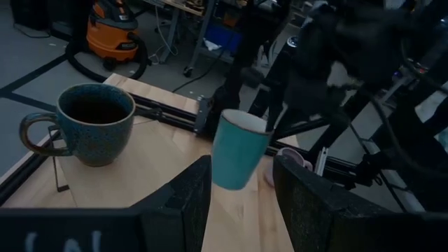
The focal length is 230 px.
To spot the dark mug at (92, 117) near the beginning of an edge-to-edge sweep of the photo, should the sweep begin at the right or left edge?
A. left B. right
A
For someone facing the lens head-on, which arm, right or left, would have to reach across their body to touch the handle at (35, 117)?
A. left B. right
A
